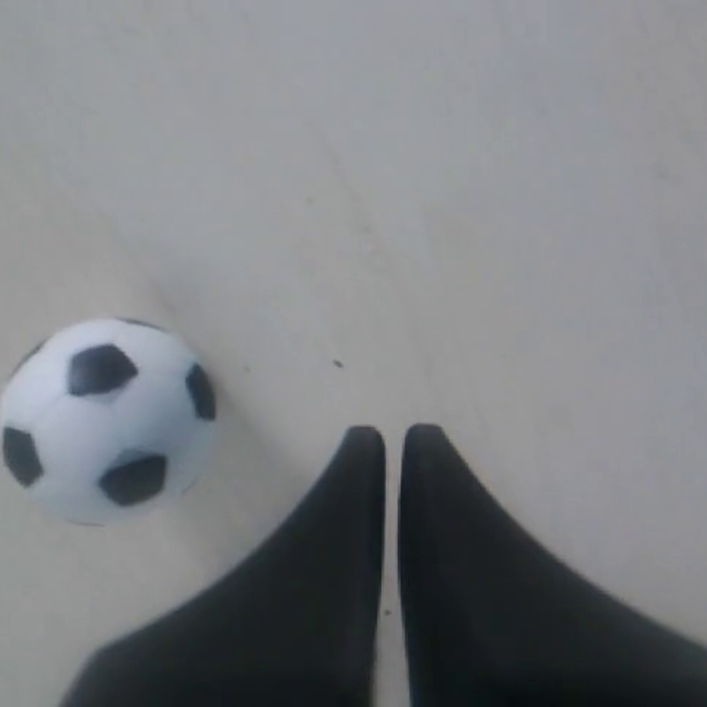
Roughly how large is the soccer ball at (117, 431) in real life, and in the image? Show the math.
True size ≈ 3.3 cm
Endpoints: (44, 344), (173, 499)
Size in pixels = √((173 − 44)² + (499 − 344)²) = 202 px
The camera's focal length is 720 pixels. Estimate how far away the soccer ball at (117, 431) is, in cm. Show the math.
Depth = focal length × true size ÷ size in pixels = 720 × 3.3 ÷ 202 = 11.8 cm
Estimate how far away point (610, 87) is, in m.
0.117
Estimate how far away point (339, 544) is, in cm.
7.8
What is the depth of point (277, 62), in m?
0.122
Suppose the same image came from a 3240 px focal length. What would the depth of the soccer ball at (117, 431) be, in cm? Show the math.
Depth = focal length × true size ÷ size in pixels = 3240 × 3.3 ÷ 202 = 52.9 cm
